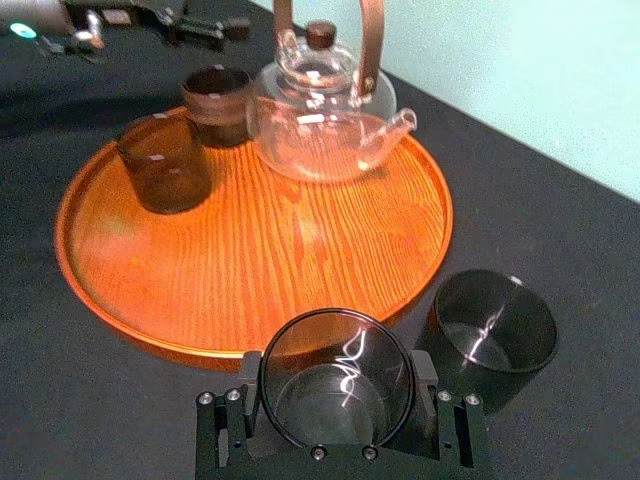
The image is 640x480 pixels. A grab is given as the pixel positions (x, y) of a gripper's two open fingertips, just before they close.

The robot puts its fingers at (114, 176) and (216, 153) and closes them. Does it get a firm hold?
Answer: Yes

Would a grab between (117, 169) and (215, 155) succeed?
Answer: Yes

